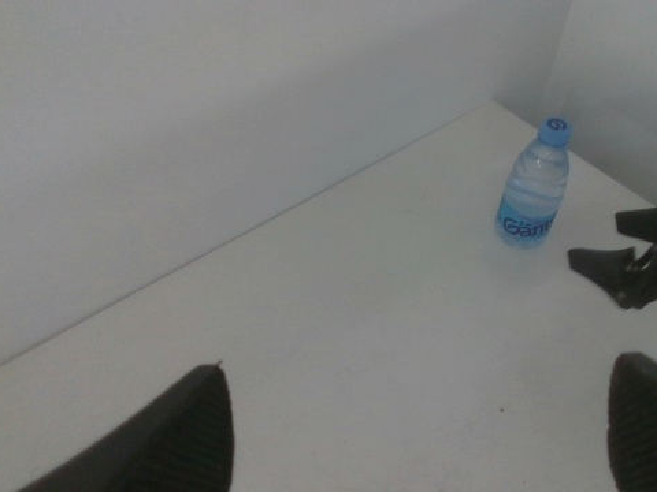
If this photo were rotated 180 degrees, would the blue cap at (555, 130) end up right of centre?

no

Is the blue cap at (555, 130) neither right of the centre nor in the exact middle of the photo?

no

